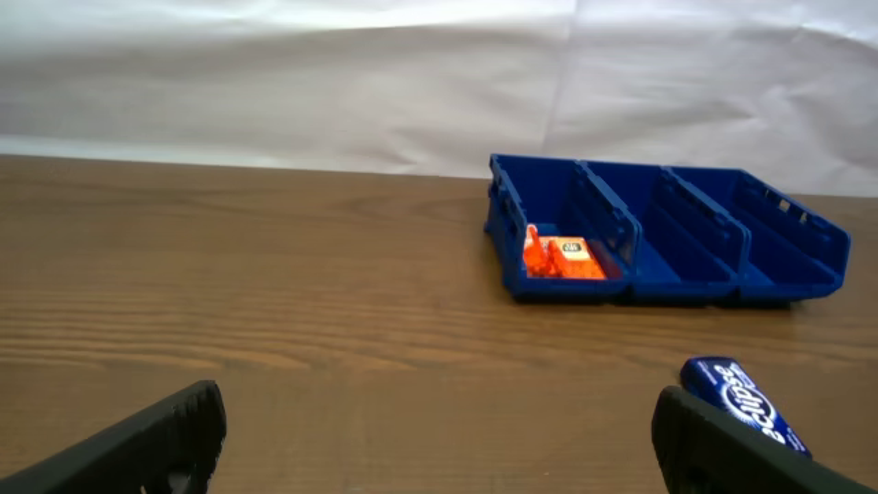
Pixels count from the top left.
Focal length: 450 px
**Let me know if the blue pack at x=715, y=378 or the blue tray at x=700, y=238 is nearer to the fingertips.**
The blue pack.

